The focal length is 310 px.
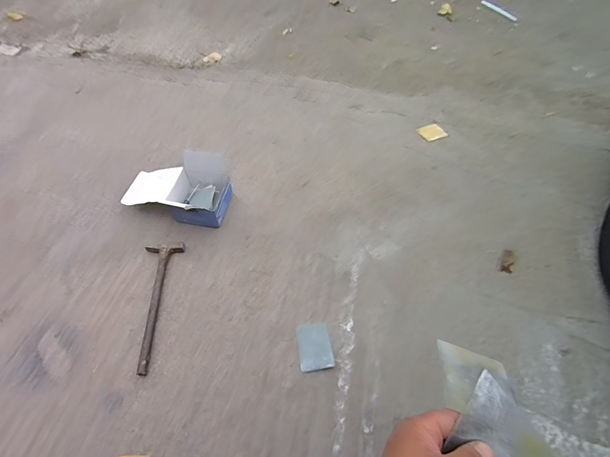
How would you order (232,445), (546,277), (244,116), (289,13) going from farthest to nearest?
(289,13) > (244,116) > (546,277) > (232,445)

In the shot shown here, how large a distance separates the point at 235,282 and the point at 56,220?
1.806ft

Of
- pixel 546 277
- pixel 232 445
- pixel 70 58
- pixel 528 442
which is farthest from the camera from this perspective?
pixel 70 58

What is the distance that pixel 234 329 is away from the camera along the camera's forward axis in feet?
2.325

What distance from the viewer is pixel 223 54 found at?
4.996 feet

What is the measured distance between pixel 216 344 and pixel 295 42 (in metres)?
1.547

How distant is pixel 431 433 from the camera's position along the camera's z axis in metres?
0.278

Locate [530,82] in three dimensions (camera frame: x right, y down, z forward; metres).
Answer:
(1.068, -0.692, 1.477)

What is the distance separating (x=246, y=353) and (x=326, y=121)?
866mm

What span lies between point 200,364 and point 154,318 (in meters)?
0.150

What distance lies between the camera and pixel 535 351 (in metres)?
0.722

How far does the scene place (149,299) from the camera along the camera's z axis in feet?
2.439

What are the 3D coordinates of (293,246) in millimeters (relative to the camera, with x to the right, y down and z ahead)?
(-30, 48, 852)

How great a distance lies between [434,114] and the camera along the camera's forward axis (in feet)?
4.127

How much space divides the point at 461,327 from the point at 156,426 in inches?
26.85

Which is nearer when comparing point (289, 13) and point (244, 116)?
point (244, 116)

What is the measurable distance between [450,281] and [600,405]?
36.6 centimetres

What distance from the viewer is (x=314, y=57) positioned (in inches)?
60.38

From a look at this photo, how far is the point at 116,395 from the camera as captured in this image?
0.624 m

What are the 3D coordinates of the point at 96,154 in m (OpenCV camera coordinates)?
(-0.677, -0.241, 1.013)

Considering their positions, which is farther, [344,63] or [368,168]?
[344,63]

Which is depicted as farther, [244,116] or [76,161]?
[244,116]

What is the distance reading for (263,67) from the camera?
1436 mm
